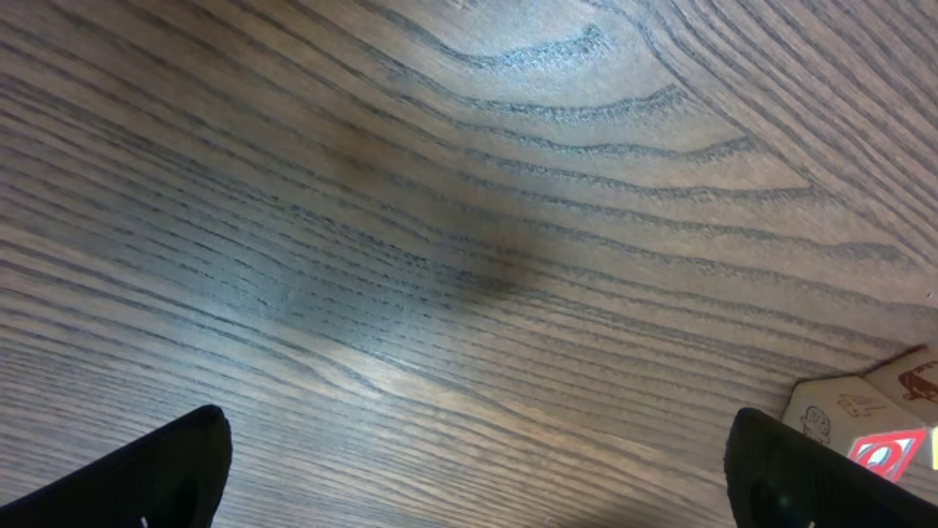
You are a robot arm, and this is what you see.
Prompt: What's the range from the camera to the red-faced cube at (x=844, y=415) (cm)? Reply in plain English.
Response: From the viewpoint of this photo, the red-faced cube at (x=844, y=415) is 18.3 centimetres away.

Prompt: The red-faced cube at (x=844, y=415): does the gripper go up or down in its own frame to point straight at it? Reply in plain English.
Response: In gripper coordinates, pointing straight at the red-faced cube at (x=844, y=415) requires the gripper to move down.

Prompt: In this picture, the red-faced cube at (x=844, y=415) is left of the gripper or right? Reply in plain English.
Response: In this image, the red-faced cube at (x=844, y=415) sits on the gripper's right.

